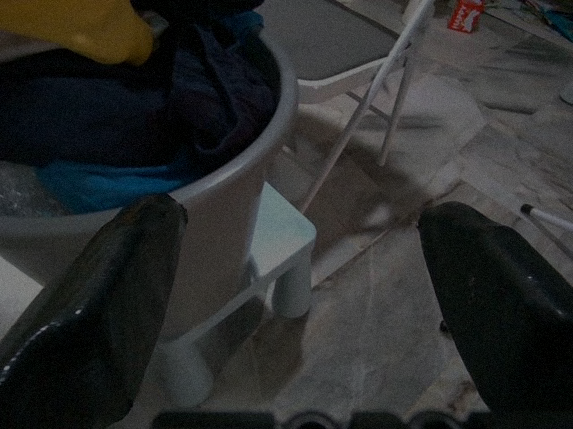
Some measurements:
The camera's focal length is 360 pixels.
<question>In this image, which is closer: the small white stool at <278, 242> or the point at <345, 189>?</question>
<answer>The small white stool at <278, 242>.</answer>
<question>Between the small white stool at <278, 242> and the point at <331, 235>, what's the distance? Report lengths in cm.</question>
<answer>40.0 cm.</answer>
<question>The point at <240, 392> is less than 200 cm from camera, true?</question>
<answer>Yes.</answer>
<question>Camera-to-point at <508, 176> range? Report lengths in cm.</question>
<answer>117.4 cm.</answer>
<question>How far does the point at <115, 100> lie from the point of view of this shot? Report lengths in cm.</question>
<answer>23.7 cm.</answer>
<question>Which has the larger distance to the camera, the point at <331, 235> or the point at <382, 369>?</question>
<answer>The point at <331, 235>.</answer>
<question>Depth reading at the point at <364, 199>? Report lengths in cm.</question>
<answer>104.4 cm.</answer>
